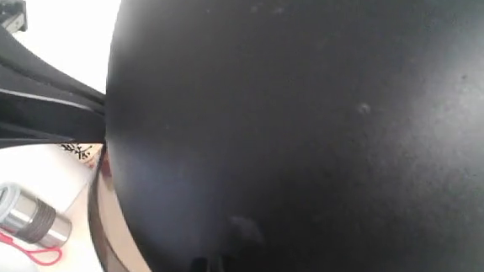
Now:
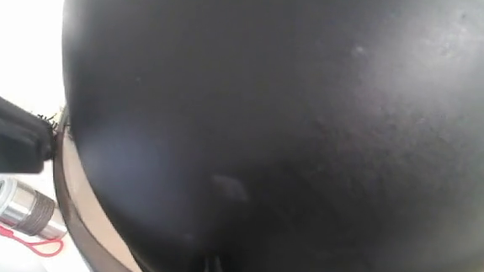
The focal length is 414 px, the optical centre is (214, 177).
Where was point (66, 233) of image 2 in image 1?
[65, 242]
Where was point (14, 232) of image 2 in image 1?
[14, 239]
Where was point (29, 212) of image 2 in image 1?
[30, 220]
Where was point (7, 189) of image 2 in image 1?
[9, 197]
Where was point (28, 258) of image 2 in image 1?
[24, 266]
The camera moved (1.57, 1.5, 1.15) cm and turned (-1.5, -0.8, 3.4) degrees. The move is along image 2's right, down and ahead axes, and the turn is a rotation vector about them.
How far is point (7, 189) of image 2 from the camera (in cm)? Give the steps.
Match in image 1: (9, 197)
Lens distortion: small
Corrected for the turn = (9, 197) rotated by (1.5, 0.8, -3.4) degrees = (18, 198)
Shift in x = 18 - 7 = 11 px
Pixels from centre = 18 - 214 = -196 px
Depth = (focal length * move right - pixels from centre * move ahead) / shift = (414 * 1.57 - (-196) * 1.15) / 11 = (649.98 - (-225.4)) / 11 = 875.38 / 11 = 79.6 cm
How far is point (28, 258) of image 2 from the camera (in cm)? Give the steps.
Match in image 1: (24, 266)
Lens distortion: small
Corrected for the turn = (24, 266) rotated by (1.5, 0.8, -3.4) degrees = (37, 265)
Shift in x = 37 - 28 = 9 px, too small to triangulate
Depth ~ 89.7 cm
